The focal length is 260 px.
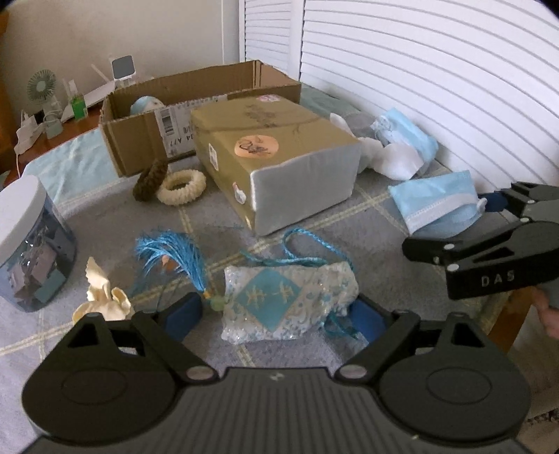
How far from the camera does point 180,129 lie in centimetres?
23.7

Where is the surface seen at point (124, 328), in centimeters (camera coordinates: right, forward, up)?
(-5.6, 8.0, -3.5)

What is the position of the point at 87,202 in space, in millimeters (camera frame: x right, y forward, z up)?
(-199, 220, 35)

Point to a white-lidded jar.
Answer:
(28, 244)

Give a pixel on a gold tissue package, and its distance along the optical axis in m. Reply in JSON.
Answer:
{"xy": [273, 157], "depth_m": 0.157}

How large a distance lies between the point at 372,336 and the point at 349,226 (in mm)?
106

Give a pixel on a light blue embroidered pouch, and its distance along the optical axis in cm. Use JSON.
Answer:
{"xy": [288, 300], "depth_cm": 13.7}

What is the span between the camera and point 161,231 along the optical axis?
19.5 cm

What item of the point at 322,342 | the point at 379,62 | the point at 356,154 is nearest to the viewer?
the point at 322,342

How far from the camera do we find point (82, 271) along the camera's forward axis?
166mm

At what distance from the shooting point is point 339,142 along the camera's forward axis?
176 millimetres

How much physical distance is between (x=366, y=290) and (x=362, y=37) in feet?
1.29

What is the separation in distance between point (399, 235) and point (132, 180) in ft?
0.86

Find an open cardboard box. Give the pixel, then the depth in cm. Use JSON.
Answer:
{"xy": [196, 105], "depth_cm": 22.5}

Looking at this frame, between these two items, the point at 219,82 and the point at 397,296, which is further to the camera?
the point at 219,82

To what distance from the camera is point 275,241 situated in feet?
0.62

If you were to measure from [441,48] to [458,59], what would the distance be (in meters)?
0.03

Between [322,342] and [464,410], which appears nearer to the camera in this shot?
[464,410]

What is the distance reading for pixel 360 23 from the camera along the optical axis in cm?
30.0

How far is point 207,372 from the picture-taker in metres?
0.06

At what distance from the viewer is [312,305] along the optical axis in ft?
0.44

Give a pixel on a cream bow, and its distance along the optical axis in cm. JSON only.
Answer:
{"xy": [101, 297], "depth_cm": 13.3}
